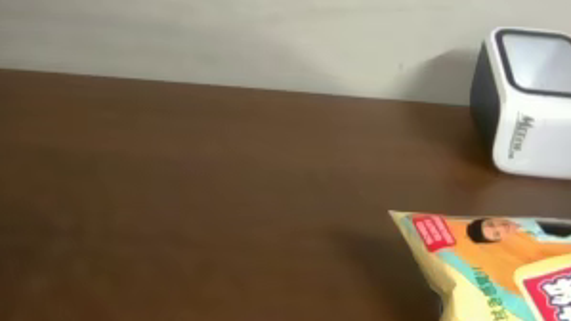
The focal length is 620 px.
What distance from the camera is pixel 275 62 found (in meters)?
0.63

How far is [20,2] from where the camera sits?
1.952 feet

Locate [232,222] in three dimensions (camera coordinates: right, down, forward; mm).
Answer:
(-37, 43, 427)

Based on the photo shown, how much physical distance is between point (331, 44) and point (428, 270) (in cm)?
33.6

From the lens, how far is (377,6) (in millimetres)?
604

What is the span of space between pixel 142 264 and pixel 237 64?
0.30 m

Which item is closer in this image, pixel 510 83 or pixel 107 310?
pixel 107 310

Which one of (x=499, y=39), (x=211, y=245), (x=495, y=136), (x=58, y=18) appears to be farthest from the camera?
(x=58, y=18)

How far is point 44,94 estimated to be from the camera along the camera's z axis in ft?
1.88

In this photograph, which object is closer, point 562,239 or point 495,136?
point 562,239

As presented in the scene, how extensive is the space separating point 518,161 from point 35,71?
18.38 inches

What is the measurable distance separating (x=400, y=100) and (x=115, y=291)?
0.39m

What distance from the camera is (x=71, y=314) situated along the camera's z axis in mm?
336

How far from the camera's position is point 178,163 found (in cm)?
48.9

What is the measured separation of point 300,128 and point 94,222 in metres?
0.22

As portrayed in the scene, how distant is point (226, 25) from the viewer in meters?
0.61

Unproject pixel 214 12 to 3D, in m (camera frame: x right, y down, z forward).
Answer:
(-0.070, -0.144, 0.604)

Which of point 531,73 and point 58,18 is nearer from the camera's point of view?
point 531,73

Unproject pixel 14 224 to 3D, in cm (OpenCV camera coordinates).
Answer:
(-18.1, 4.3, 40.0)

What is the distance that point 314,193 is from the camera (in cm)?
47.0

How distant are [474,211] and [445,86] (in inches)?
8.03

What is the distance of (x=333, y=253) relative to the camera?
0.41 metres

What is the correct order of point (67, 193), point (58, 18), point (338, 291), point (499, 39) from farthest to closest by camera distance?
point (58, 18), point (499, 39), point (67, 193), point (338, 291)
